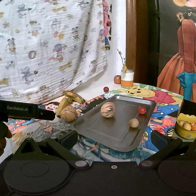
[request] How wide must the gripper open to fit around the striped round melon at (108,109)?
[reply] roughly 48 mm
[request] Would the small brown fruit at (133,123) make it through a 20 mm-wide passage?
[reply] nope
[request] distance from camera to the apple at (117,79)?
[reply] 758 mm.
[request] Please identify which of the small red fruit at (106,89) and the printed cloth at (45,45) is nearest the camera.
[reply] Going with the printed cloth.
